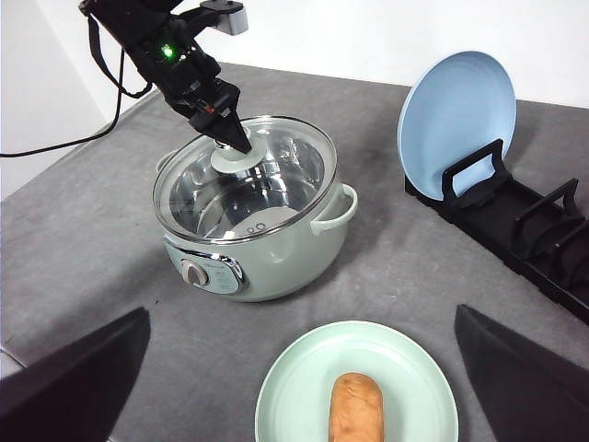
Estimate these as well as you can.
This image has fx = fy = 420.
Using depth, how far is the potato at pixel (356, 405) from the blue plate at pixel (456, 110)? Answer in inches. I'd say 16.1in.
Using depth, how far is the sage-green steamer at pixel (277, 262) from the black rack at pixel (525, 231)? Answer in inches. I'd say 12.8in.
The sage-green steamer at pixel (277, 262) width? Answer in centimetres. The sage-green steamer at pixel (277, 262): about 22.2cm.
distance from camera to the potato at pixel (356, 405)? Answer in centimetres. It's about 39.8cm away.
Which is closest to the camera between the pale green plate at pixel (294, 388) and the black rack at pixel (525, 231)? The pale green plate, by the look of it.
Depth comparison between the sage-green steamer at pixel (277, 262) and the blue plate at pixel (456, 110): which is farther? My answer is the blue plate.
